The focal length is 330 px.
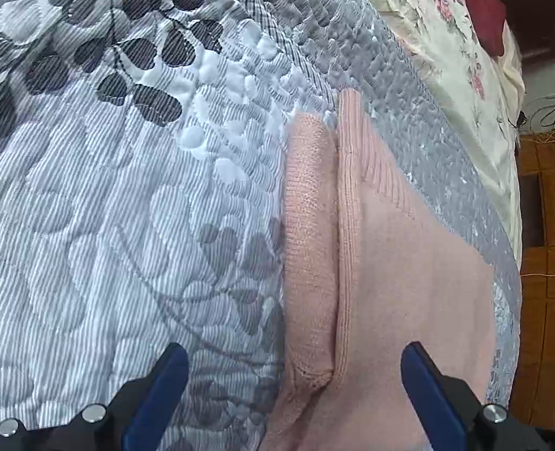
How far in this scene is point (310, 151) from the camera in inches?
8.20

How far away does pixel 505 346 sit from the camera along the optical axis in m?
0.586

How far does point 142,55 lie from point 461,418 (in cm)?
18.4

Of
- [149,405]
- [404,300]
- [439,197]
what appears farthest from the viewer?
[439,197]

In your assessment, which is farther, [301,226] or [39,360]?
[301,226]

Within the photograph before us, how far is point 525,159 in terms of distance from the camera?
177.7cm

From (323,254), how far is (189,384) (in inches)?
4.20

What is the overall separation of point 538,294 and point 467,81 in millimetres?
1508

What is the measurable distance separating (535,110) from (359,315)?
2328 millimetres

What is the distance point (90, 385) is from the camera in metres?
0.097

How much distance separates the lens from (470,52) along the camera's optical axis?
628mm

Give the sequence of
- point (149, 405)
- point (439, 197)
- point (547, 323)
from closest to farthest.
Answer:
point (149, 405) < point (439, 197) < point (547, 323)

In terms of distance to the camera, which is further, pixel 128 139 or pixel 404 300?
pixel 404 300

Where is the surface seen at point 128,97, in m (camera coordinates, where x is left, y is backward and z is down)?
(0.064, -0.125, -0.057)

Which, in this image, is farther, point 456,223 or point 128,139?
point 456,223

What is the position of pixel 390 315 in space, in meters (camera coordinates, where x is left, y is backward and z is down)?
(-0.091, -0.247, 0.071)

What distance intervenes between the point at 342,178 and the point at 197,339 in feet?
0.471

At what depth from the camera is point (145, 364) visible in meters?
0.114

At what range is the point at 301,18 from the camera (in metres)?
0.216

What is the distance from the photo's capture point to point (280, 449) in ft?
0.495

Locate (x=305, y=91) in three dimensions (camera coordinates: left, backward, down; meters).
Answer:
(-0.019, -0.227, -0.098)

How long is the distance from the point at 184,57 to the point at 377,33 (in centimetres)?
24.3

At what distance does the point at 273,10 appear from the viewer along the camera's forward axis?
194 millimetres
